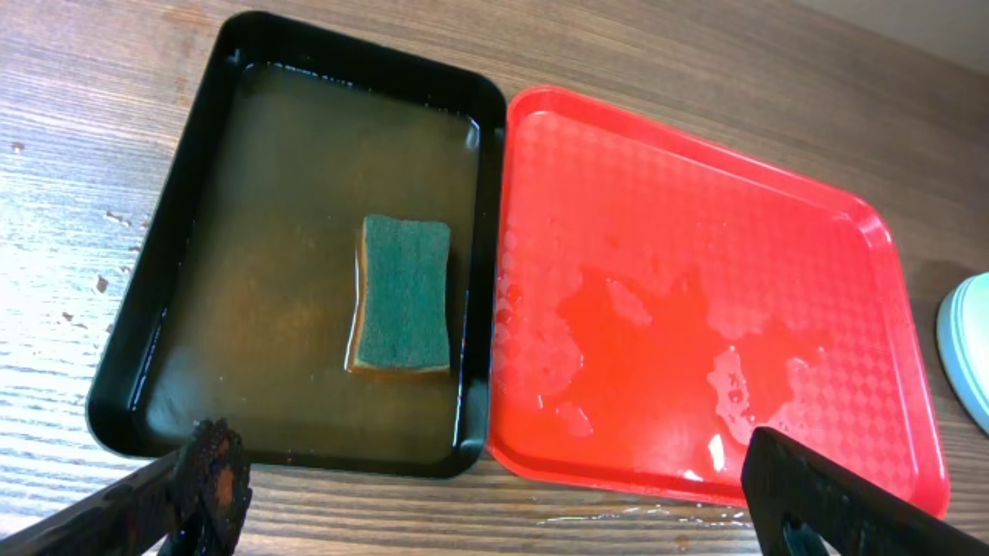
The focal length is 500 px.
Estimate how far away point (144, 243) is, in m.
0.255
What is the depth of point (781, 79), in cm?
54.9
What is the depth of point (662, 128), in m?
0.432
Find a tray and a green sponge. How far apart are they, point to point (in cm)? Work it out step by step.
Tray: pixel (345, 130), depth ≈ 34.6 cm
Green sponge: pixel (399, 325), depth ≈ 28.5 cm
Offset in the image plane ≈ 13.8 cm
Depth offset = 34.6 − 28.5 = 6.1 cm
Straight-line distance = √(offset in the image plane² + depth offset²) = √(13.8² + 6.1²) = 15.1 cm
